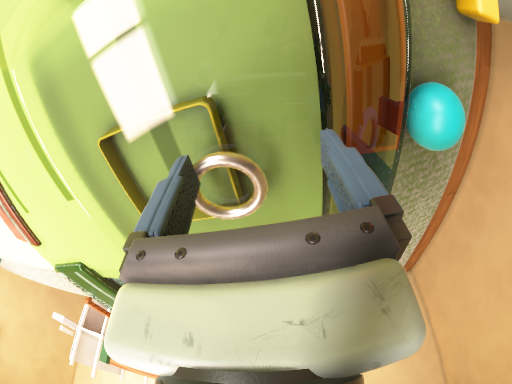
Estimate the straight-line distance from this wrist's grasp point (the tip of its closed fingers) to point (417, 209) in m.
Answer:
0.281

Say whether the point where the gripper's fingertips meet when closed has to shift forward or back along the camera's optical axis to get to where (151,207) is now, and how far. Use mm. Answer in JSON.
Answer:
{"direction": "back", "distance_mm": 46}

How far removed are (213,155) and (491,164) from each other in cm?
186.2

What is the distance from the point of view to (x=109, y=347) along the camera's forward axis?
40 mm

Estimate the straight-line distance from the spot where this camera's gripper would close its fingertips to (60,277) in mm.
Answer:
834

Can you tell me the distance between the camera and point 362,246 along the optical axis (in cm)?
5.4

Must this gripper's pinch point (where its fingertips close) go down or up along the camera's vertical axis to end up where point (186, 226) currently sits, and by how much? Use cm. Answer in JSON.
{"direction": "down", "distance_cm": 4.6}

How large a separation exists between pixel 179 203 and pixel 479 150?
194.3 centimetres

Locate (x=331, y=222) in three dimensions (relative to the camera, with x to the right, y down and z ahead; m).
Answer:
(0.024, 0.010, 0.064)

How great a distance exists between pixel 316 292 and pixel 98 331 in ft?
8.615

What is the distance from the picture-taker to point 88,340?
127.1cm

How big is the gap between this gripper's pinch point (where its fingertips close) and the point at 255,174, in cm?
1.8

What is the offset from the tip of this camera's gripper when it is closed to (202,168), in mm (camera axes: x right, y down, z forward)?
(-42, 6, 10)

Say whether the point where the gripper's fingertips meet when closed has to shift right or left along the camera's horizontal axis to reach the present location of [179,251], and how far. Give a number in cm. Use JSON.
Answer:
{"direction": "left", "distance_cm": 2.6}

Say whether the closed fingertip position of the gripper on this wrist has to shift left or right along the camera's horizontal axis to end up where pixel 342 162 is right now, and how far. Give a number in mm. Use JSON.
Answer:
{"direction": "right", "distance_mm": 45}

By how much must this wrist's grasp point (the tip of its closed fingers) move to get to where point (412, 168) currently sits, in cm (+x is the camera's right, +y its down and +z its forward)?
(19.7, -0.5, 6.4)

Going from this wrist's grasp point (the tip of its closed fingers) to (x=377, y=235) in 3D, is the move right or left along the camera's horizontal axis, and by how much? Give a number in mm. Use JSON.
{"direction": "right", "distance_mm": 37}

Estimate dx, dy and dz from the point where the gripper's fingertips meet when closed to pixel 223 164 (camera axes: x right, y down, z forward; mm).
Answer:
(-25, 4, 8)

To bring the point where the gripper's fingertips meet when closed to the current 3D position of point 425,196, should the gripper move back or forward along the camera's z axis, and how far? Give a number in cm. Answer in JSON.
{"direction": "forward", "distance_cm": 9.5}

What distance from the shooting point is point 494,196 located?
826 millimetres
